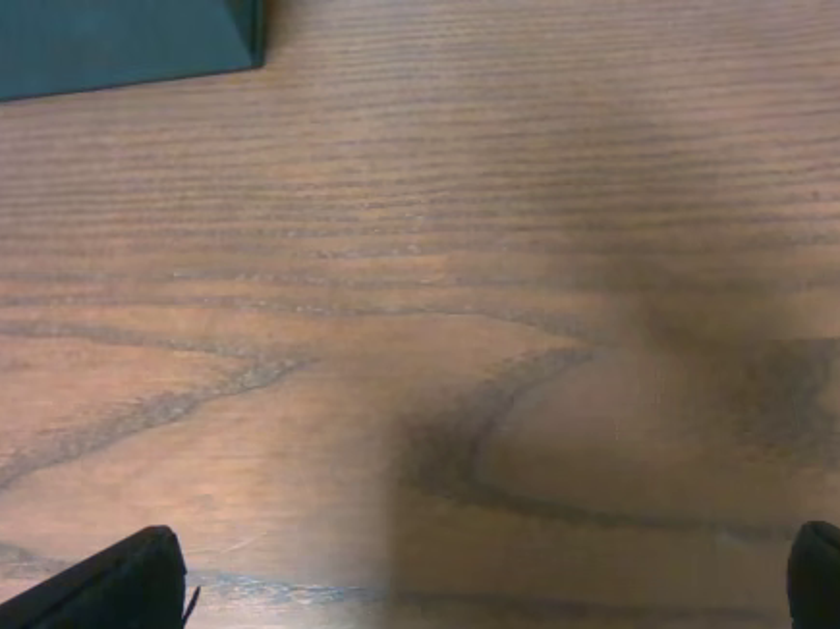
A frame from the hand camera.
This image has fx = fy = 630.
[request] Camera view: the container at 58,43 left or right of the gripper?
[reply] Left, as far as I can tell.
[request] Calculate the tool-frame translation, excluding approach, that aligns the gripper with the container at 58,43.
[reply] Shift 13.7 cm left and 7.7 cm up.
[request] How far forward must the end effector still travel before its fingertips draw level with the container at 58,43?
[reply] Something like 15.1 cm.
